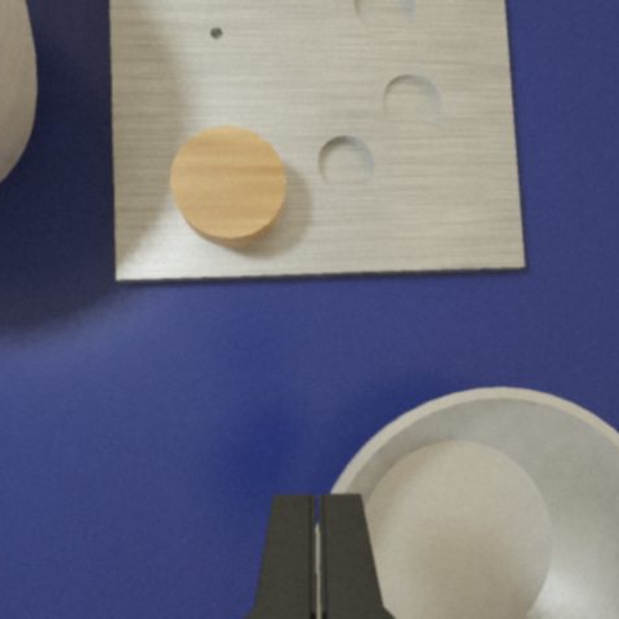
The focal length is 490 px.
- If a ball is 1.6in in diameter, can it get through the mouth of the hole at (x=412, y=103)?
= No
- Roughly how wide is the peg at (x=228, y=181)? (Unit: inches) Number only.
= 1.7
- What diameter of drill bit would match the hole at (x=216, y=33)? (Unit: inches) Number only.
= 0.2
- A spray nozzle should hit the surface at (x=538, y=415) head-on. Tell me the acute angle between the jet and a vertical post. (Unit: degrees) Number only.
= 65
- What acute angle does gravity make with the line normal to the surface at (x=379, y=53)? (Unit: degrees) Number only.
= 0
